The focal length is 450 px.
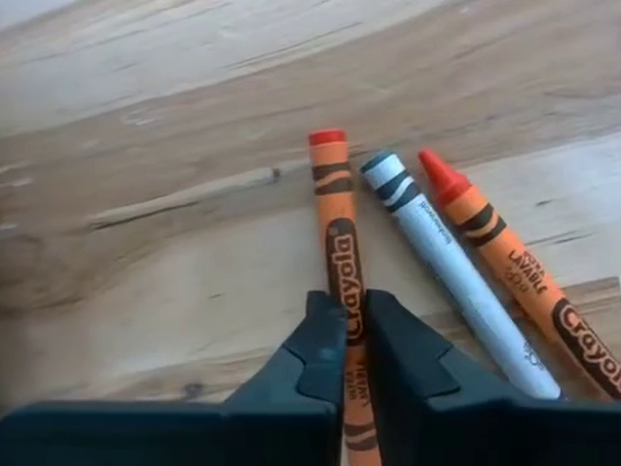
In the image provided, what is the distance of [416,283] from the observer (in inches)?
4.00

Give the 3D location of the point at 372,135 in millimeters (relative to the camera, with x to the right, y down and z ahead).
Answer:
(14, -22, 100)

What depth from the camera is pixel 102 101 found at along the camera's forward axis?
0.364 ft

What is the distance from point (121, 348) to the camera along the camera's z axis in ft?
0.382

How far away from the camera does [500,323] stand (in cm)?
9.5

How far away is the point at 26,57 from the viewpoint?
0.113m

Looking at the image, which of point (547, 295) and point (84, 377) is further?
point (84, 377)

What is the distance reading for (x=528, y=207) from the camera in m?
0.096

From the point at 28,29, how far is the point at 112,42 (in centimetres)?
2.4

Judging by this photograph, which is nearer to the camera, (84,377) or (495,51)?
(495,51)

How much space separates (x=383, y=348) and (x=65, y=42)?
10.5cm

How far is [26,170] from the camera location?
4.59 inches

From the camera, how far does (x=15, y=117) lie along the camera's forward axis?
11.6 centimetres

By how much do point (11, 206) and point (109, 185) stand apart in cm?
3.0

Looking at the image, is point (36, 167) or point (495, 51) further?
point (36, 167)

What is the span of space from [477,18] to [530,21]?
1.1 centimetres

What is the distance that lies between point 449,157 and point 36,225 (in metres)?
0.106

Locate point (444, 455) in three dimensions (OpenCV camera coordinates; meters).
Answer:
(0.016, 0.027, 0.054)

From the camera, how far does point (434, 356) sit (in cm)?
7.1

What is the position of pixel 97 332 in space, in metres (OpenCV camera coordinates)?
(-0.056, 0.026, 0.118)

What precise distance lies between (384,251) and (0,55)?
0.109m
